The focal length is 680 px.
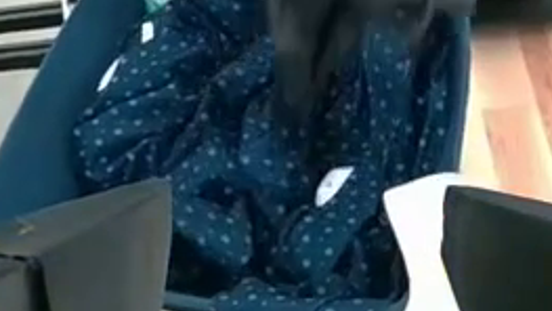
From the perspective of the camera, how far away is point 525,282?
0.090 m

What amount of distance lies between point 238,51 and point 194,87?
2.06 inches

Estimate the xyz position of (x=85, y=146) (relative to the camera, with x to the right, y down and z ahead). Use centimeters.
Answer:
(-13.9, -0.7, 48.6)

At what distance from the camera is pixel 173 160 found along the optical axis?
48.7cm

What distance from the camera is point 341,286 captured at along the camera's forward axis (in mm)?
415

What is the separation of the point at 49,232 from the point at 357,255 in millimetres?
363

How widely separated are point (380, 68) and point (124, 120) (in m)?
0.188

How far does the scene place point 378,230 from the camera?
430mm

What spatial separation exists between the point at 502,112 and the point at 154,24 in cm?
29.2

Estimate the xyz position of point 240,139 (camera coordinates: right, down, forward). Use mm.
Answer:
(-26, -12, 483)

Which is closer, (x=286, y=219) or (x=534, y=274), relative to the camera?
(x=534, y=274)

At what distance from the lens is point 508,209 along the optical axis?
93mm

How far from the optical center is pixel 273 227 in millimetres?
456

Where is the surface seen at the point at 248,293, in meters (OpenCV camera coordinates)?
(-0.016, 0.075, 0.381)

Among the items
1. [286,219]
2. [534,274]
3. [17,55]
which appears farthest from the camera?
[17,55]

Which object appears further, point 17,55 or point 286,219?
point 17,55

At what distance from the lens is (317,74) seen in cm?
40.4

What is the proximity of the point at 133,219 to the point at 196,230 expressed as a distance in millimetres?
355

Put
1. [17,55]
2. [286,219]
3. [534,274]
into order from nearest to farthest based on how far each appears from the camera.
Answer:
[534,274] → [286,219] → [17,55]

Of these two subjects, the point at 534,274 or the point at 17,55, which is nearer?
the point at 534,274

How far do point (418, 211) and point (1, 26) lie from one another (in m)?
0.515

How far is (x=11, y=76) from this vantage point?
73.60 inches

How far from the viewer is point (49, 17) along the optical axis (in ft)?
2.259
